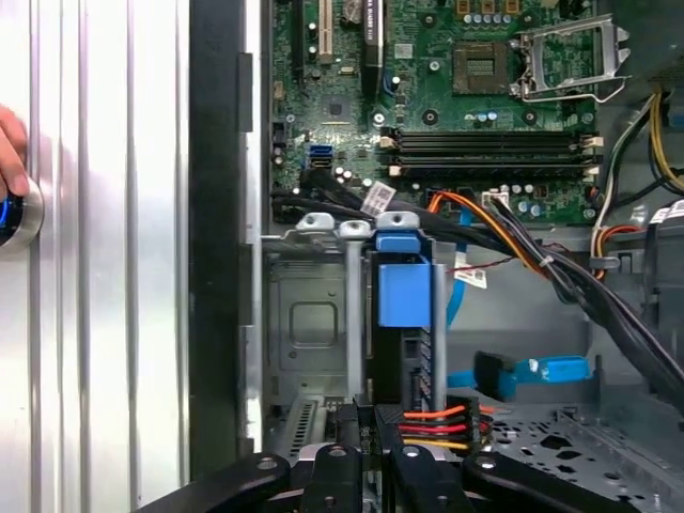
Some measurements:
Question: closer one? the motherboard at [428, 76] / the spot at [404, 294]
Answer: the spot at [404, 294]

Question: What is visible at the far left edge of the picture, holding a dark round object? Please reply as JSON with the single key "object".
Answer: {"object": "human hand"}

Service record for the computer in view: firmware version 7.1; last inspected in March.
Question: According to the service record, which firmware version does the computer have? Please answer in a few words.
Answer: Version 7.1

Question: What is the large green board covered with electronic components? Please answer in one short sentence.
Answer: It is a computer motherboard.

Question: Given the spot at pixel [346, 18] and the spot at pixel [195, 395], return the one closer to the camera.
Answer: the spot at pixel [195, 395]

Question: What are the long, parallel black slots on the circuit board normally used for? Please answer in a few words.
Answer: Holding memory modules

